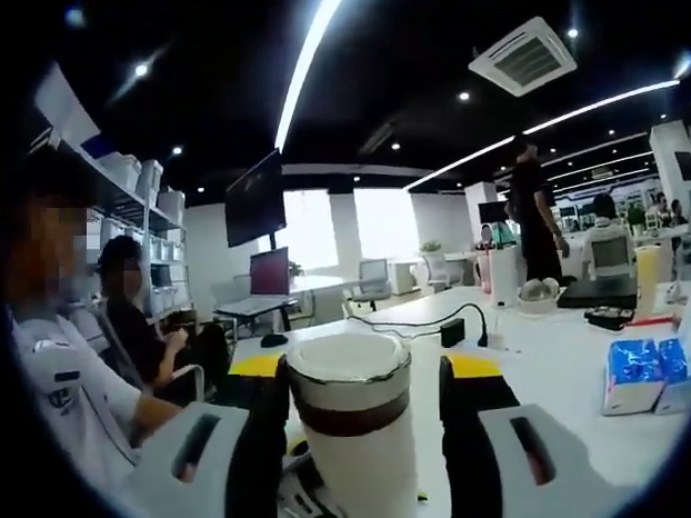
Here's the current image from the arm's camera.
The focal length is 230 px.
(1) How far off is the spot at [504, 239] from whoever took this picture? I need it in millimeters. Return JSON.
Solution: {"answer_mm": 3390}
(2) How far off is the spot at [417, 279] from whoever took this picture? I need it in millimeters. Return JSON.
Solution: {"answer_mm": 4652}
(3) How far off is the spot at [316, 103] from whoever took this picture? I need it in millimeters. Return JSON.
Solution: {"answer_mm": 2521}
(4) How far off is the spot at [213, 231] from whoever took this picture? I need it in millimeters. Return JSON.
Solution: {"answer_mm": 4193}
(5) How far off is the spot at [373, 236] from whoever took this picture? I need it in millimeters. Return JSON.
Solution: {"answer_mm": 5301}
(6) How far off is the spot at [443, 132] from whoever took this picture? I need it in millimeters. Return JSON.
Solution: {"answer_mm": 3346}
